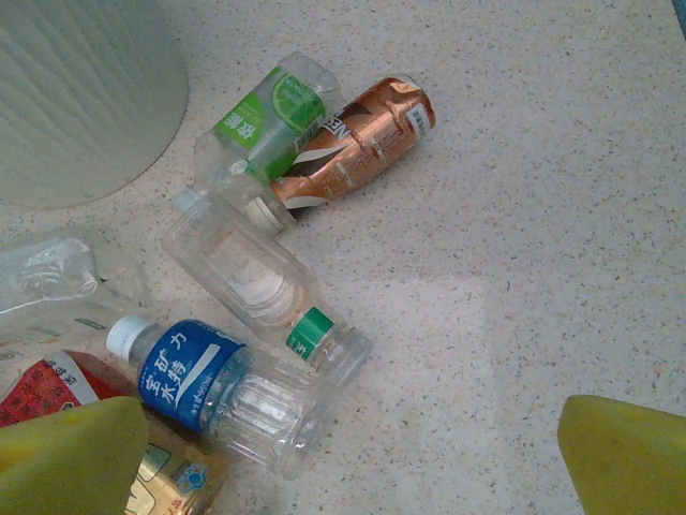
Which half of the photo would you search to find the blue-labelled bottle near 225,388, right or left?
left

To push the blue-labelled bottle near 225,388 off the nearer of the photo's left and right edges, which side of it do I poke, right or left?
right

